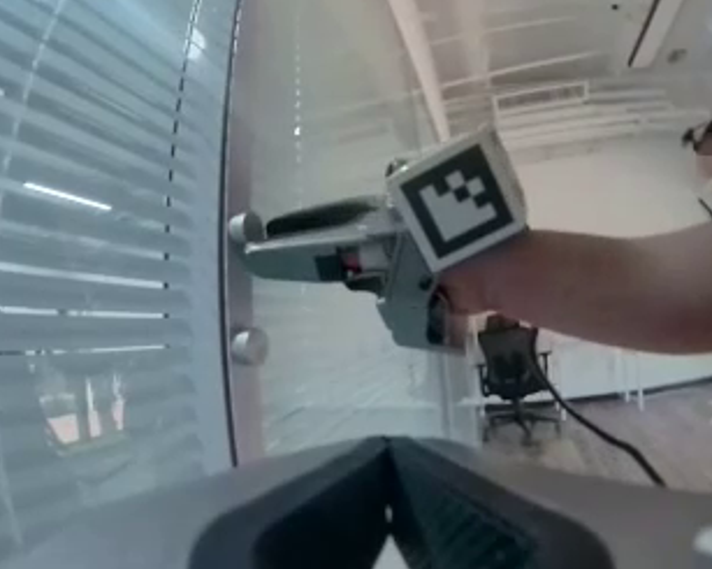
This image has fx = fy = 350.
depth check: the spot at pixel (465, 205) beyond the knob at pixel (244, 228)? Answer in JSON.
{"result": false}
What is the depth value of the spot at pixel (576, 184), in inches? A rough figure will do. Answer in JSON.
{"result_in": 111}
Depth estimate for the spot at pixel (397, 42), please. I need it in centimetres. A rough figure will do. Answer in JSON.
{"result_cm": 120}
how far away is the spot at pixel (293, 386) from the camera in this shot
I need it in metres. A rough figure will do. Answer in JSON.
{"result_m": 0.37}
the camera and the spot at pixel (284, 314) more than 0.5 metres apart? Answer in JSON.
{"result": false}
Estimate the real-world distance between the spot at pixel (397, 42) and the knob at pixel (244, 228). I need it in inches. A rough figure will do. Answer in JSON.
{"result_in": 52}
